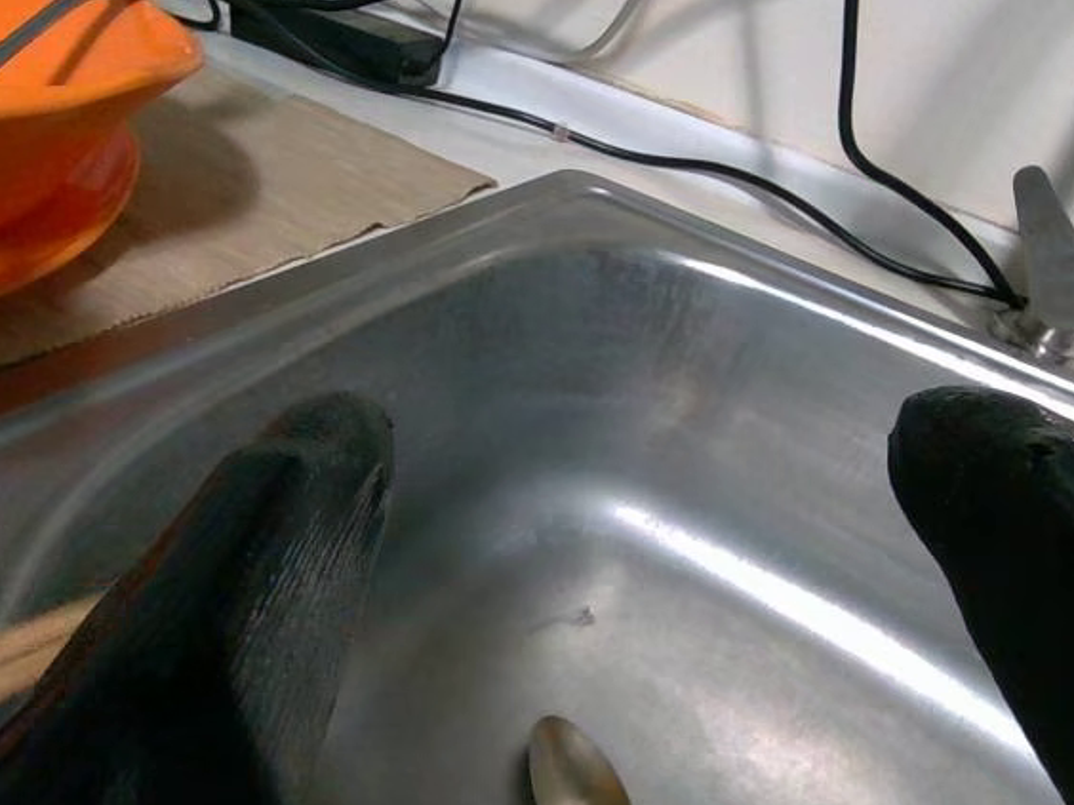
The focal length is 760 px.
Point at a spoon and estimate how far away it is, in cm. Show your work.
Pixel: (576, 783)
Endpoints: (530, 772), (616, 772)
Span in pixels = 616 - 530 = 86 px
Real span: about 3.9 cm
Depth = focal length * real span / span in pixels = 760 * 3.9 / 86 = 34.5 cm
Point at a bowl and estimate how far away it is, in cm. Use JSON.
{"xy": [56, 105], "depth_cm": 18.4}
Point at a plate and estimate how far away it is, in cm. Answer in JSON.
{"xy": [18, 254], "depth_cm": 22.4}
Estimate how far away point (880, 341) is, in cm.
37.6
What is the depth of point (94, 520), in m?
0.181
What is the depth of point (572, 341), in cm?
39.6
